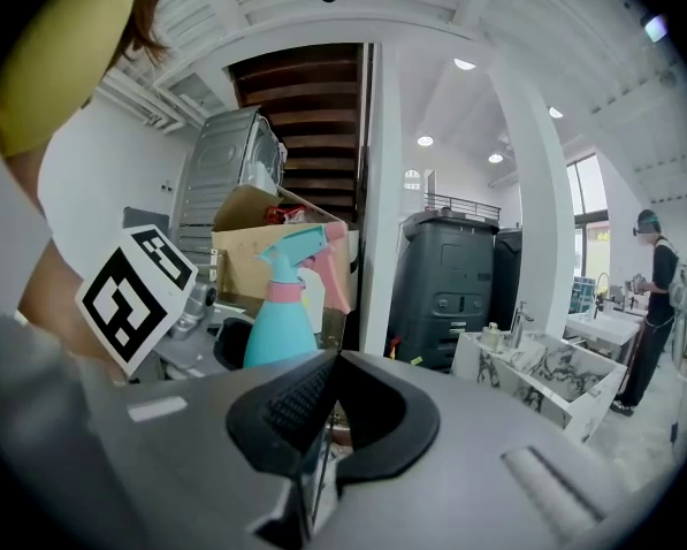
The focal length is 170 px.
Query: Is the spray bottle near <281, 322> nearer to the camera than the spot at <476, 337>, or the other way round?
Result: the spray bottle near <281, 322>
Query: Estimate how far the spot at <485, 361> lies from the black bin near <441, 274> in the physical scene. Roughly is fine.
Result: approximately 0.52 metres
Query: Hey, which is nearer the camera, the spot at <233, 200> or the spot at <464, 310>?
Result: the spot at <233, 200>
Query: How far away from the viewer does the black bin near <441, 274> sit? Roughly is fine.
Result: approximately 0.85 metres
